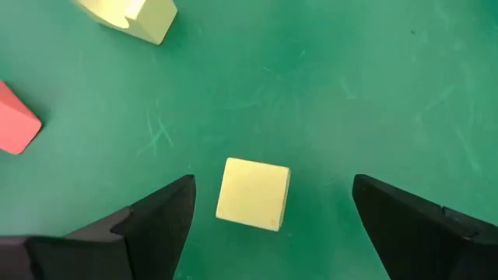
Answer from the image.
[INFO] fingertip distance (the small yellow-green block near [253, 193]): 2cm
